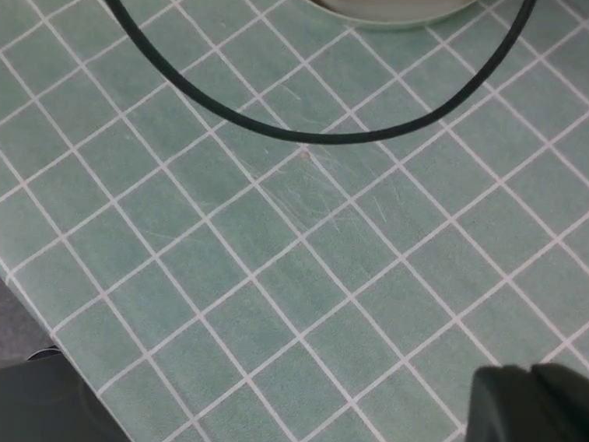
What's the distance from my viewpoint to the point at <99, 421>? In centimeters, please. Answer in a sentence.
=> The estimated depth of the point at <99, 421> from the camera is 45.3 centimeters.
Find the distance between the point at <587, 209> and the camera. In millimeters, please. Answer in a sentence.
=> Seen from the camera, the point at <587, 209> lies at a depth of 453 millimeters.
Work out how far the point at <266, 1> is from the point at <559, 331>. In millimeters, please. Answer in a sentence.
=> In the real scene, the point at <266, 1> and the point at <559, 331> are separated by 295 millimeters, point to point.
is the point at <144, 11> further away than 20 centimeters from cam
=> yes
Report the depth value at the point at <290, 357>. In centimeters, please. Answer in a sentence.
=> The camera sees the point at <290, 357> at a depth of 42.2 centimeters.
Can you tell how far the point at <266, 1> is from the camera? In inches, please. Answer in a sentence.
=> The point at <266, 1> appears at a camera distance of 20.1 inches.
